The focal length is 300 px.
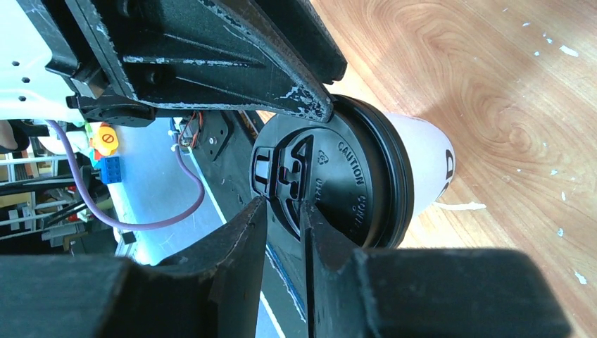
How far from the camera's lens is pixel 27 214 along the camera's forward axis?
13.617 ft

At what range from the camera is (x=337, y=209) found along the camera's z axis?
132 millimetres

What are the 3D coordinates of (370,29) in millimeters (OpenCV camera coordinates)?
(60, -109, 238)

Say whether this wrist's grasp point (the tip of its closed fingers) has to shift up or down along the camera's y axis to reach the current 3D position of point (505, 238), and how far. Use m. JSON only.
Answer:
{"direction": "down", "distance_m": 0.028}

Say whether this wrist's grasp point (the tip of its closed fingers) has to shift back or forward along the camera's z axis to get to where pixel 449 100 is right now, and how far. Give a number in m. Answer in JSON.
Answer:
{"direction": "forward", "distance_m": 0.055}

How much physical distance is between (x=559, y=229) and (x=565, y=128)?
0.058 metres

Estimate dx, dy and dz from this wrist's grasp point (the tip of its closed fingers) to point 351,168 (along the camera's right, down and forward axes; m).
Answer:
(0.029, -0.017, -0.025)

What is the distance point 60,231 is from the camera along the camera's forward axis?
4.452 metres

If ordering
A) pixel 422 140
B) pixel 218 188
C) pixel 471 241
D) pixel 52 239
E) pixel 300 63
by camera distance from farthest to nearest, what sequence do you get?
pixel 52 239
pixel 218 188
pixel 471 241
pixel 422 140
pixel 300 63

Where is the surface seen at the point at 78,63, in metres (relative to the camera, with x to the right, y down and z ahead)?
(-0.079, -0.038, 0.109)

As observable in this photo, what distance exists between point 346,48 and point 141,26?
185mm

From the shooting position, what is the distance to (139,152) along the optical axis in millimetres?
634

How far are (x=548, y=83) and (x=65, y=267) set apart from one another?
22.3 cm

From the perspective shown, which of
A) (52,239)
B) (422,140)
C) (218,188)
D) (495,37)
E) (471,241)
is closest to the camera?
(422,140)

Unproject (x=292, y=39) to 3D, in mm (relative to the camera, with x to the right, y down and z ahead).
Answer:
(-1, -55, 130)

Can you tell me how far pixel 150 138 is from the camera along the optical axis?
0.582 meters

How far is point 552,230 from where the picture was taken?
0.573 ft

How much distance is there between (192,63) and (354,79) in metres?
0.171

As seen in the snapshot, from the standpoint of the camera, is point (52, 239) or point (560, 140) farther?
point (52, 239)

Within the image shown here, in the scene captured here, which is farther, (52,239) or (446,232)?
(52,239)

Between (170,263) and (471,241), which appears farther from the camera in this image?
(471,241)

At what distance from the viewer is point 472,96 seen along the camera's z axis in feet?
0.640

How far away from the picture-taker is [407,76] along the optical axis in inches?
8.77

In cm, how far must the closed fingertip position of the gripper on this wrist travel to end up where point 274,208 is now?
1.3

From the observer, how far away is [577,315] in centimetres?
17.2

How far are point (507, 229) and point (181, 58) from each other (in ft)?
0.686

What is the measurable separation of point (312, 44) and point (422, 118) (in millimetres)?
124
